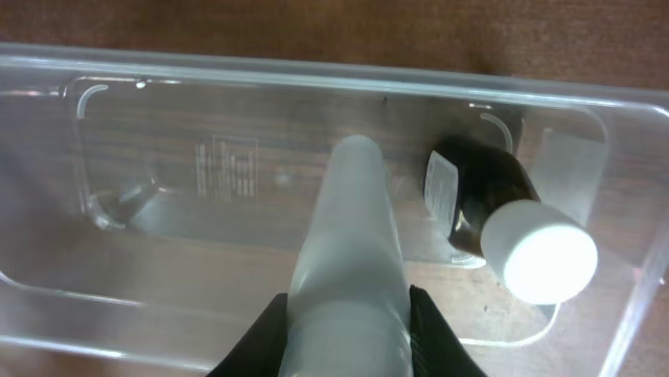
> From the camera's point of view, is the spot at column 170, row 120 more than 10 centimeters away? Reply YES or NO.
YES
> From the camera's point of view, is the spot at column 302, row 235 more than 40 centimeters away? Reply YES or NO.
NO
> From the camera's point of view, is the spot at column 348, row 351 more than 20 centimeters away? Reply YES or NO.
NO
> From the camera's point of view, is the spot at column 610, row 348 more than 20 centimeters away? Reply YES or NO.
YES
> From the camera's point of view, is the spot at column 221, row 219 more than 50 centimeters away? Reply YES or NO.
NO
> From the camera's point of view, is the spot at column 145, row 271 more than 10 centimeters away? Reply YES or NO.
YES
